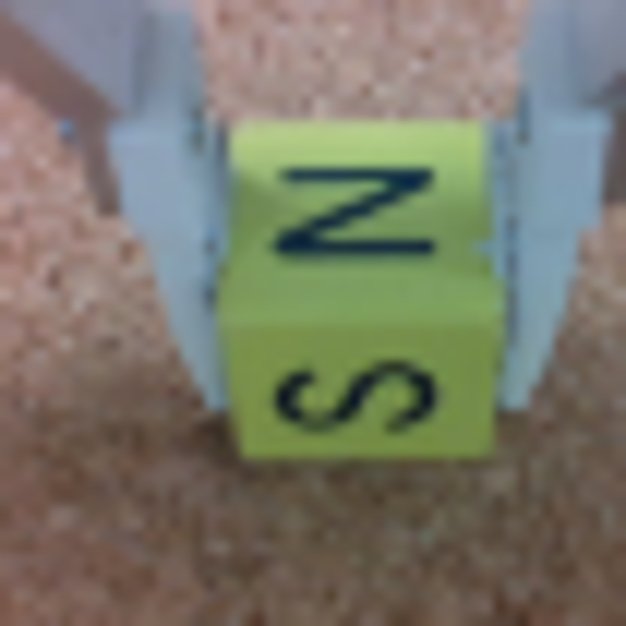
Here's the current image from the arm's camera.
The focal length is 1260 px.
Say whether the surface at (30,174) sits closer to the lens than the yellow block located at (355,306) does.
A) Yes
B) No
B) No
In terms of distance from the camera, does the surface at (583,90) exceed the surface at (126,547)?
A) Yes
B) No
B) No
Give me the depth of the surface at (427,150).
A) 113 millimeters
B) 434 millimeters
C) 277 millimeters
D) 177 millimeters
D) 177 millimeters
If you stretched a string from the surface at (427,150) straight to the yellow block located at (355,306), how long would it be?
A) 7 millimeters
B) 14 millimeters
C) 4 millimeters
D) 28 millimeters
D) 28 millimeters
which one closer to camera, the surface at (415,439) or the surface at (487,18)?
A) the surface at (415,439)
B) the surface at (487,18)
A) the surface at (415,439)
